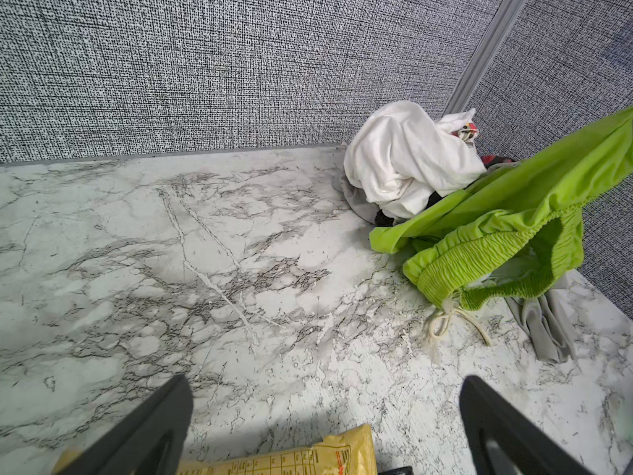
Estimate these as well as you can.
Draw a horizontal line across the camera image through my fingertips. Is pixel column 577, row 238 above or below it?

above

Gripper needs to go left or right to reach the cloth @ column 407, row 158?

right

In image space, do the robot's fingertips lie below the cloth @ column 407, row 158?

yes

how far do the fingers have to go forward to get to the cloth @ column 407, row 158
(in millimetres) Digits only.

366

